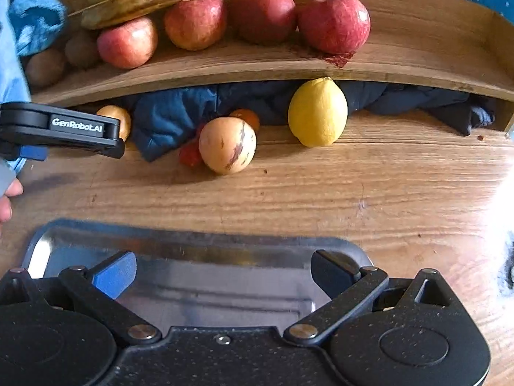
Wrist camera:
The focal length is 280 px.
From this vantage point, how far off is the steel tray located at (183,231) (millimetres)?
206 millimetres
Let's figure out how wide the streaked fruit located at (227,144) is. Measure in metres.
0.048 metres
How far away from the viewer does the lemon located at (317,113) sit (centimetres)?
21.2 centimetres
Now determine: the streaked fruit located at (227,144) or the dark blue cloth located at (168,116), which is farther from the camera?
the dark blue cloth
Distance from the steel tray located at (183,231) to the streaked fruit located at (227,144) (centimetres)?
7.5 centimetres
